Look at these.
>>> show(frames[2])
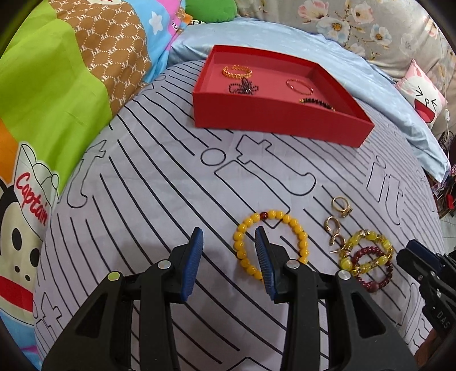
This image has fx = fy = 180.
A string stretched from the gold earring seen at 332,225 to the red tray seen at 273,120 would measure 12.9 centimetres.
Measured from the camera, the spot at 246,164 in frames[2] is 17.5 centimetres away.
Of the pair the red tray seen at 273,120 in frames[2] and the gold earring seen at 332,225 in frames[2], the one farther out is the red tray.
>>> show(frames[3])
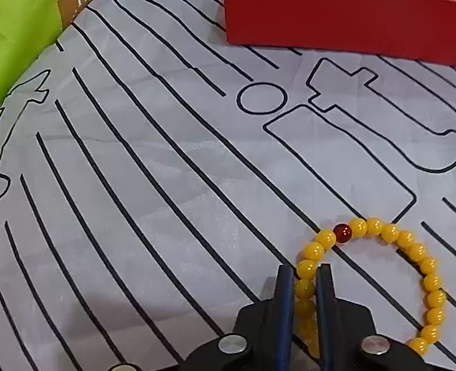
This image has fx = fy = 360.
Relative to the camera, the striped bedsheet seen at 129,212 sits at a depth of 15.3 centimetres.
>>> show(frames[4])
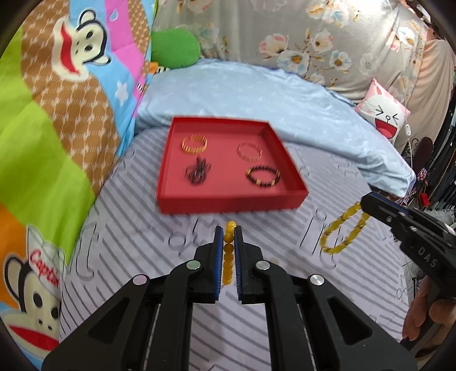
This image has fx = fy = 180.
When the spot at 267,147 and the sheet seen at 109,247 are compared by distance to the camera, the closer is the sheet seen at 109,247.
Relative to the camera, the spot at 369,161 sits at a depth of 49.3 centimetres.
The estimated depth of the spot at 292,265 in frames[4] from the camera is 23.4 centimetres.
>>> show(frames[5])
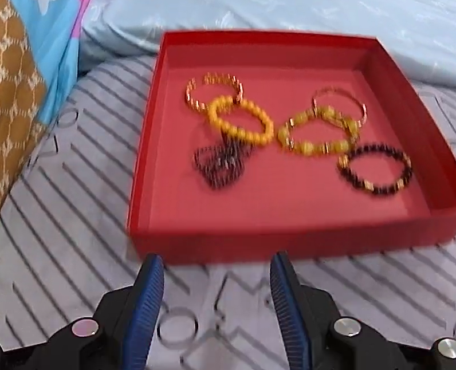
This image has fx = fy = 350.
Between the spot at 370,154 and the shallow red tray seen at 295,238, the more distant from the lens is the spot at 370,154.
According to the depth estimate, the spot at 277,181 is 28.2 centimetres from the camera.
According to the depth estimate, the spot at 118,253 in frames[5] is 23.8 centimetres from the camera.
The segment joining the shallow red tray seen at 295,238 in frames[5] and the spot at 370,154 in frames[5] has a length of 14.2 centimetres.
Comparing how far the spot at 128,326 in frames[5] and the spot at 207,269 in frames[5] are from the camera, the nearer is the spot at 128,326 in frames[5].
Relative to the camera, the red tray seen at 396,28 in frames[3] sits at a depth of 17.3 centimetres.
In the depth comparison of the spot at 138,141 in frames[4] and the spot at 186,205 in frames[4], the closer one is the spot at 186,205 in frames[4].
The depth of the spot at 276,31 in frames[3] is 19.2 centimetres.
